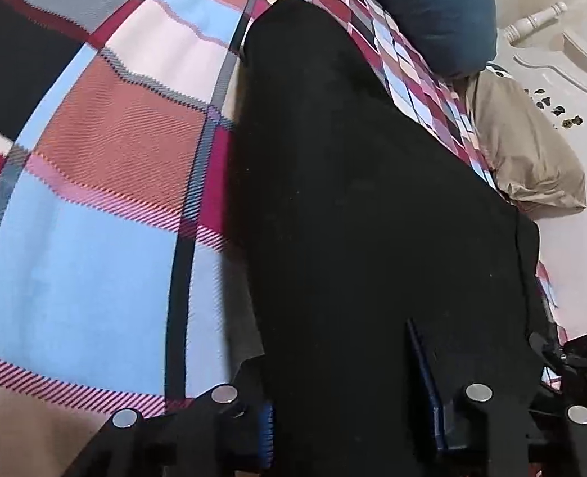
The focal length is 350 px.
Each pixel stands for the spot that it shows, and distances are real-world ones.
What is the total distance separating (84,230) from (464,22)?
80.8 cm

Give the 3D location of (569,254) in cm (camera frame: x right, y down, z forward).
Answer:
(71.1, 4.2, 68.6)

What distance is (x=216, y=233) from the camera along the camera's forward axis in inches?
4.99

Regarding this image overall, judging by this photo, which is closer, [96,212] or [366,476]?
[366,476]

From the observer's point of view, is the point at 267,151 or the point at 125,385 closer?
the point at 125,385

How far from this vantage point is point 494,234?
0.218m

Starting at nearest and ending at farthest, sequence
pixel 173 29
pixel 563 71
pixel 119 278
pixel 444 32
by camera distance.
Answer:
1. pixel 119 278
2. pixel 173 29
3. pixel 444 32
4. pixel 563 71

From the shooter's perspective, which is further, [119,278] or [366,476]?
[119,278]

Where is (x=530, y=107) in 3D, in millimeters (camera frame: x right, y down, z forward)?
(656, -382, 756)

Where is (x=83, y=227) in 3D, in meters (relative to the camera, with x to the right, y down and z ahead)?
(-0.065, -0.003, 0.091)

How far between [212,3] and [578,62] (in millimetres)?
1273

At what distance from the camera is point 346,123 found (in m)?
0.150

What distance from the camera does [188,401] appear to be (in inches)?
3.66

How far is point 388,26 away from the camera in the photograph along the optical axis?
22.32 inches

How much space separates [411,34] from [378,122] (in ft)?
2.100

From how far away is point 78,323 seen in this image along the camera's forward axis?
0.080m

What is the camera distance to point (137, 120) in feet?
0.387

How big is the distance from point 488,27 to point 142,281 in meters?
0.880

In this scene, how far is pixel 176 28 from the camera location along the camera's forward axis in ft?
0.499

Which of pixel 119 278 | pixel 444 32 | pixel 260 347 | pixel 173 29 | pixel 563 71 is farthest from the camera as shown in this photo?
pixel 563 71

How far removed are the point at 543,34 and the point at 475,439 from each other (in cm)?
161.6

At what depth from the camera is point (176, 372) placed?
9.5 centimetres
